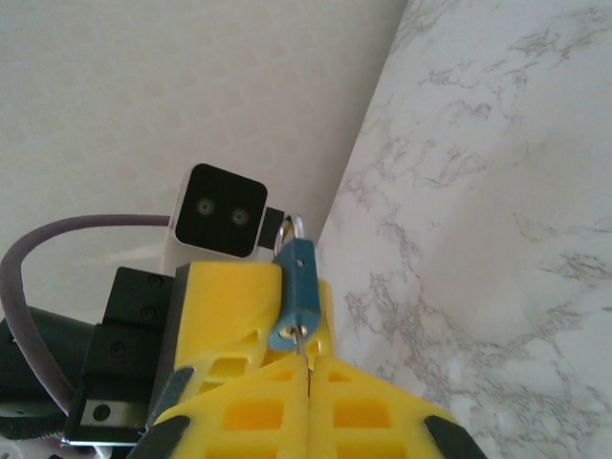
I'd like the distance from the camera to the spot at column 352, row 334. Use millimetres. 389 mm.
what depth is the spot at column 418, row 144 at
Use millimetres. 390 mm.
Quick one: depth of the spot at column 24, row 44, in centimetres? 50.6 cm.
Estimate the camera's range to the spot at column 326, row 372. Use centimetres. 8.1 cm.
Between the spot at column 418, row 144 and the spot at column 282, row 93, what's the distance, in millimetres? 302 mm.
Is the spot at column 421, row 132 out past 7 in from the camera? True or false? True.
